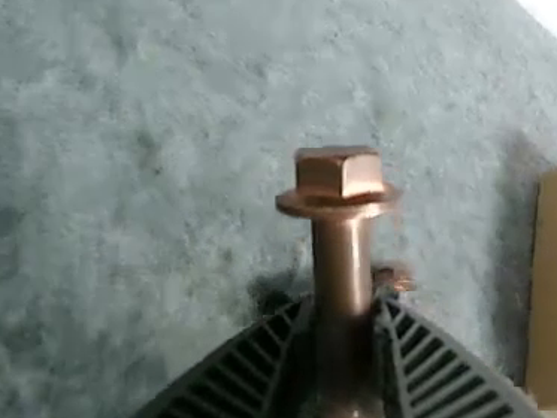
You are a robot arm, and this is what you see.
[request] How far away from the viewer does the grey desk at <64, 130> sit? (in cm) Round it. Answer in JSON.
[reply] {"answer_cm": 20}
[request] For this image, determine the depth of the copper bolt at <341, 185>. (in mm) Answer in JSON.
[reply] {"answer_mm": 101}
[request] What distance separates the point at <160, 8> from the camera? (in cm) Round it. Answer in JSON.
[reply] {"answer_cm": 25}
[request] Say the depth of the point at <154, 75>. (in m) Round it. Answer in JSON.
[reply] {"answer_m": 0.23}
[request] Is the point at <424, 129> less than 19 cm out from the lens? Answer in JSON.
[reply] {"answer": false}
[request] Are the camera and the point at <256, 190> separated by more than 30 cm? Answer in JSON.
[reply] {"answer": false}
